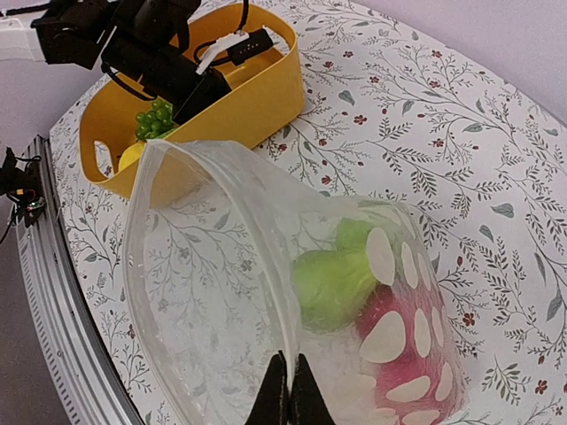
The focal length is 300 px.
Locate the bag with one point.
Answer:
[204, 266]

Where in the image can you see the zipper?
[221,163]

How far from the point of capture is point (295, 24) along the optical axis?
502 millimetres

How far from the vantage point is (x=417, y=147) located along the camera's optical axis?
0.345 metres

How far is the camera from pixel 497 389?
0.718 feet

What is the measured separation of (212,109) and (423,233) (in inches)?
10.23

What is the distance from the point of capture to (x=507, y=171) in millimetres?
302

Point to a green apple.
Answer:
[333, 283]

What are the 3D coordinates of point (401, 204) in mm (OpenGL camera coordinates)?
(131, 6, -320)

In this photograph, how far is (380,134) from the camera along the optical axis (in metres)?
0.364

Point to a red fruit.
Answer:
(408,353)

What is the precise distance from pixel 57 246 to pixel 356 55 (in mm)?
616

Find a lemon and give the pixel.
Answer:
[128, 158]

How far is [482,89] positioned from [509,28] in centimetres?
10.7

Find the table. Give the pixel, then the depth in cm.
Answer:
(425, 134), 34.9 cm

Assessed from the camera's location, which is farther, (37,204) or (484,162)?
(37,204)

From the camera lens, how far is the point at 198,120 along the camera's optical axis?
296mm

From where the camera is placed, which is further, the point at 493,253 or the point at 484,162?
the point at 484,162

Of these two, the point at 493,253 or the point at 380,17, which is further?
the point at 380,17

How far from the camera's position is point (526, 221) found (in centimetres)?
27.4

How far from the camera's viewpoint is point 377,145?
0.359 metres

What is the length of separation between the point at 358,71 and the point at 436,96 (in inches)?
4.85

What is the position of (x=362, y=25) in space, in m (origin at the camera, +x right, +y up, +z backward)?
(0.140, 0.332, -0.459)
